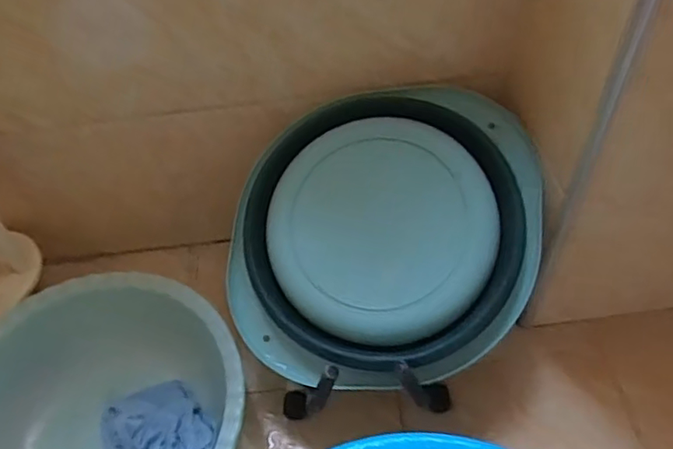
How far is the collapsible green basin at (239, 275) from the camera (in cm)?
71.2
